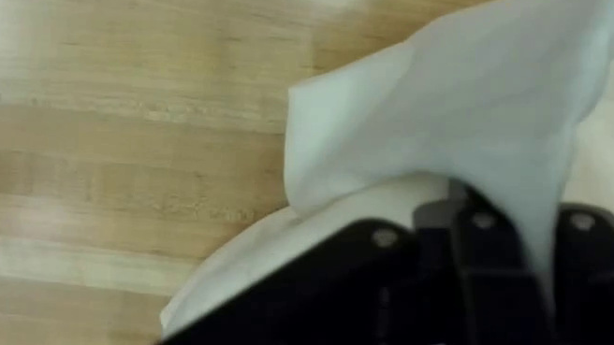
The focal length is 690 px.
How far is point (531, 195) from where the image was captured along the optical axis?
0.447ft

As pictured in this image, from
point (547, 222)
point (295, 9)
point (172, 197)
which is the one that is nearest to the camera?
point (547, 222)

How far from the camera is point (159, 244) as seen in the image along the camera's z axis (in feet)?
1.21

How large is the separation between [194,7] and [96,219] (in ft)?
0.42

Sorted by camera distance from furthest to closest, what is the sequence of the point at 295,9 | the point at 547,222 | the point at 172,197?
the point at 172,197 → the point at 295,9 → the point at 547,222

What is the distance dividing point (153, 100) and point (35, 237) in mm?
108

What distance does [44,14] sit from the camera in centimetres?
31.8

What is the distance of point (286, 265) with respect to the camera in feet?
0.37

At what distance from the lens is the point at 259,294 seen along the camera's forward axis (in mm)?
106

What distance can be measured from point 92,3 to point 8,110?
7.3 centimetres

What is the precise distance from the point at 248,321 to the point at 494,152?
7.4cm

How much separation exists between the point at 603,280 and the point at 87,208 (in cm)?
30.7

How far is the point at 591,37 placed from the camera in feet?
0.48

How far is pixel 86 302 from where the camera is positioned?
39.6 centimetres

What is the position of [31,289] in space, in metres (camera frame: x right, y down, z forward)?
(-0.149, 0.063, 0.397)

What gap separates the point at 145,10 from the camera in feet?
1.02

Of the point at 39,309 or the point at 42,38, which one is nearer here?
the point at 42,38

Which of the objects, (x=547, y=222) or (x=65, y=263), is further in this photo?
(x=65, y=263)

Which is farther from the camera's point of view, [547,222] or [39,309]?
[39,309]

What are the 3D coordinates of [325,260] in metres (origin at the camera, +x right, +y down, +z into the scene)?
(0.003, 0.014, 0.114)

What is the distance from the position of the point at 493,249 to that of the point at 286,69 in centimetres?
21.0

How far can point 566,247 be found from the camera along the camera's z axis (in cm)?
11.8

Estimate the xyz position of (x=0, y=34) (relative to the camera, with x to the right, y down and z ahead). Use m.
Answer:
(-0.140, -0.064, 0.326)
